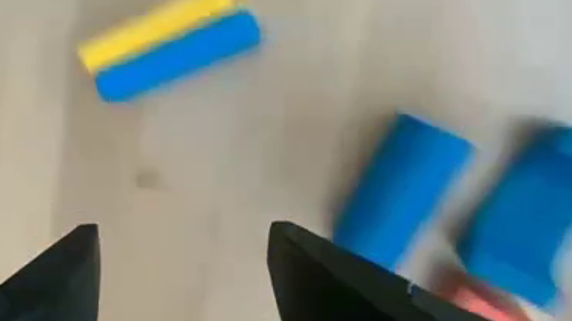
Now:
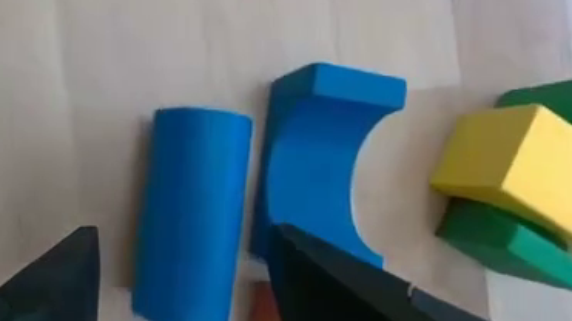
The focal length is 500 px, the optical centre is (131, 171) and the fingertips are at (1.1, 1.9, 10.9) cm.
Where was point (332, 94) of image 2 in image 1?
out of view
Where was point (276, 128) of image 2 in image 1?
[520, 165]
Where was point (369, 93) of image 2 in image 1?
out of view
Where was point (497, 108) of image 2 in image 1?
out of view
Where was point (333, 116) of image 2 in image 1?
[570, 172]
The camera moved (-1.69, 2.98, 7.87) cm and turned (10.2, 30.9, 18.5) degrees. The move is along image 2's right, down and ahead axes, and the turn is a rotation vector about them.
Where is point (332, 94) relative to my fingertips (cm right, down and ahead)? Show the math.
Same point in image 1: out of view, so can't triangulate
Depth by eye ≈ 14.3 cm
Right of the camera = (x - centre x) * depth / focal length = (332 - 131) * 14.3 / 500 = 5.7 cm
Down from the camera = (y - centre y) * depth / focal length = (94 - 171) * 14.3 / 500 = -2.2 cm
From the fingertips = (right, down, depth) - fingertips = (5.7, -2.2, 14.3) - (1.1, 1.9, 10.9) = (4.6, -4.1, 3.4) cm
Would closing now pinch that exact spot? no
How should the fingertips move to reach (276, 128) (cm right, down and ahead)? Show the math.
Same point in image 1: (520, 165)
Lens distortion: small
With the camera's turn undone = (520, 165) rotated by (-10.2, -30.9, -18.5) degrees = (191, 187)
Disparity in x = 191 - 276 = -85 px
Pixels from centre = 191 - 131 = 60 px
Depth = (focal length * move right - pixels from centre * move ahead) / disparity = (500 * (-1.69) - 60 * 7.87) / (-85) = (-845 - 472.2) / (-85) = -1317.2 / (-85) = 15.5 cm
Right of the camera = (x - centre x) * depth / focal length = (276 - 131) * 15.5 / 500 = 4.5 cm
Down from the camera = (y - centre y) * depth / focal length = (128 - 171) * 15.5 / 500 = -1.3 cm
From the fingertips = (right, down, depth) - fingertips = (4.5, -1.3, 15.5) - (1.1, 1.9, 10.9) = (3.4, -3.2, 4.6) cm
Would closing now pinch that exact spot? no
